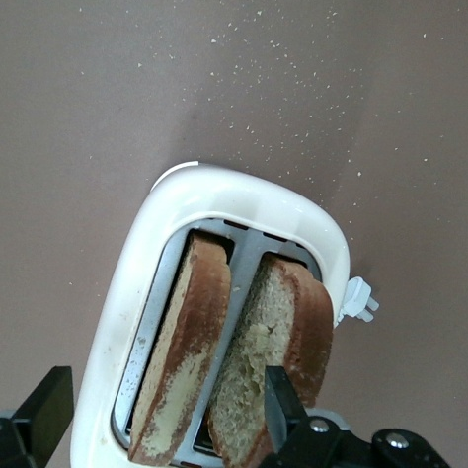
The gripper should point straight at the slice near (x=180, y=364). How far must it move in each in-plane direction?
0.2 inches right and 0.6 inches up
